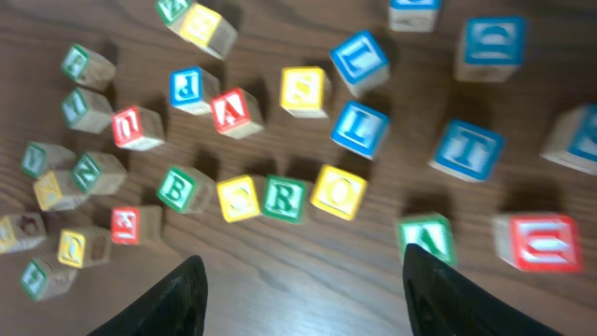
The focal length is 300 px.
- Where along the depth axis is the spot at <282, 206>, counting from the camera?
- ~8.6 inches.
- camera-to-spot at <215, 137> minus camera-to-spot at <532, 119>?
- ~2.9 inches.
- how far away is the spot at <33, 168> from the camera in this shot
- ~11.9 inches.
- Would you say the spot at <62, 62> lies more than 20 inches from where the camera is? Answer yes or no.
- No.
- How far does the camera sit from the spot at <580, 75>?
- ~7.7 inches.
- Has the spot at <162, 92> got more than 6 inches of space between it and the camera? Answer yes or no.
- Yes.
